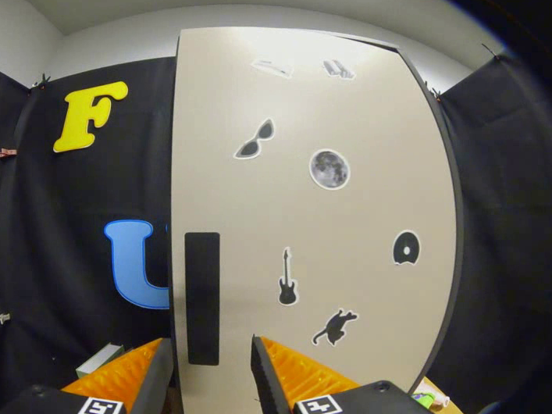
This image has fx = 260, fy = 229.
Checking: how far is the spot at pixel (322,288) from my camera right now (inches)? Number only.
9.6
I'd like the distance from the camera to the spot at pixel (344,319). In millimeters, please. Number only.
243
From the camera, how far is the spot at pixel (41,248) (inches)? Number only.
22.2
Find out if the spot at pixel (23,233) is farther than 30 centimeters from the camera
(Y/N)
Y
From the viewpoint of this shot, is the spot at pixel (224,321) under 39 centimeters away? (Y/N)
Y
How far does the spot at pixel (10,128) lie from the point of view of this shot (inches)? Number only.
21.1
